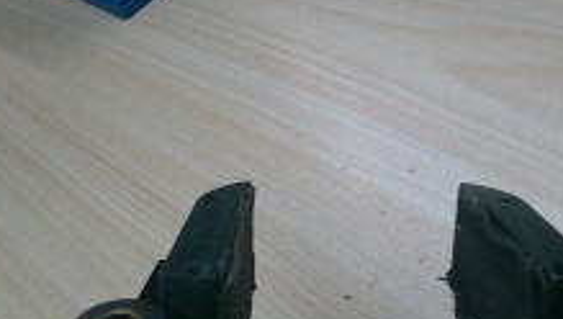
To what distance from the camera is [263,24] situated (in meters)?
0.235

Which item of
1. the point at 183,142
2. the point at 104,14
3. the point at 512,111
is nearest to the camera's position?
the point at 512,111

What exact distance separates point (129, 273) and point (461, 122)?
0.114 m

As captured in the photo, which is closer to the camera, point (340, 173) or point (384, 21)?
point (340, 173)

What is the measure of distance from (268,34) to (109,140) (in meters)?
0.075

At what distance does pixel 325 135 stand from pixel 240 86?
0.045m

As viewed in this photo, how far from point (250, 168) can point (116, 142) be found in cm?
5.8

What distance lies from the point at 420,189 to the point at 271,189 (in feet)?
0.154

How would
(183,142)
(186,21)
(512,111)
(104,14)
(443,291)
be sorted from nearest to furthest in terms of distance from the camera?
(443,291), (512,111), (183,142), (186,21), (104,14)

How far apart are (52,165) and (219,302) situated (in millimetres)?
163

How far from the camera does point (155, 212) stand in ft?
0.610

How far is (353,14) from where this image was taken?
224 millimetres

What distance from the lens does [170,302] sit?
0.235ft

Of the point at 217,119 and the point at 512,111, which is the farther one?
the point at 217,119

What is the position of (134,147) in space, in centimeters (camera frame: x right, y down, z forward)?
(-5.3, -0.4, 20.8)

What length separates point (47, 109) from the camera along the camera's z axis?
9.32 inches

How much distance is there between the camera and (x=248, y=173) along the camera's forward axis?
0.186m

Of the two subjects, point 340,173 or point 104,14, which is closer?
point 340,173

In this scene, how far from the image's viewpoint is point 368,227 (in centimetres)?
16.1

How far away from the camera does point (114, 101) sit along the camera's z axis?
0.229m

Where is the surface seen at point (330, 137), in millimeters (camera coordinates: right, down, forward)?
(16, -7, 186)

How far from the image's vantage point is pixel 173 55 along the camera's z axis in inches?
9.34

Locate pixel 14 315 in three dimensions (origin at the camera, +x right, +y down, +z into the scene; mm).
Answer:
(-83, 49, 174)
